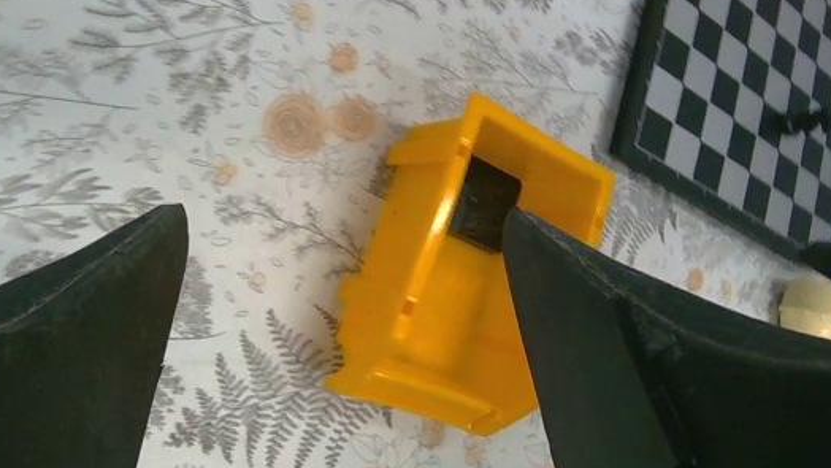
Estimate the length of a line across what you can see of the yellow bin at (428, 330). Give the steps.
Physical size ~ 18.1 cm
Edges: (417, 413), (521, 120)
Size in the image = sqrt((521 - 417)**2 + (413 - 120)**2) = 311 px
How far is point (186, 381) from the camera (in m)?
0.34
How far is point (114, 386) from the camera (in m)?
0.10
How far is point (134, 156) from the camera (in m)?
0.34
